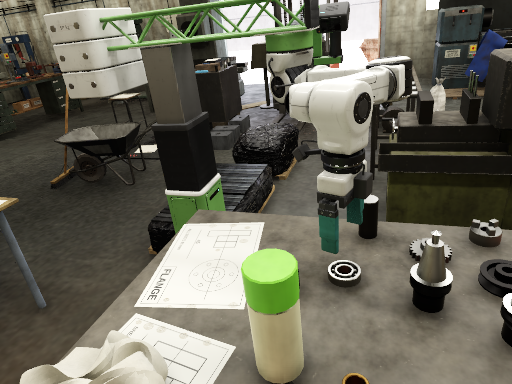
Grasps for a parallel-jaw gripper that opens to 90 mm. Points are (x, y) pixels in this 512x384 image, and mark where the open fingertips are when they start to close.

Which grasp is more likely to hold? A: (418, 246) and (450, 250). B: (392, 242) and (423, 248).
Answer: A

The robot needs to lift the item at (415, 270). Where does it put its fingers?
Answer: [[417, 246], [451, 252]]

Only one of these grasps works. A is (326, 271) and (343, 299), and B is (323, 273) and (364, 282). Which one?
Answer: B

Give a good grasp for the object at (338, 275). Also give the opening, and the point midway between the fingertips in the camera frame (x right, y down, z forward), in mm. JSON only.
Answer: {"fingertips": [[322, 274], [367, 277]], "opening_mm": 82, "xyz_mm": [167, 159, 686]}

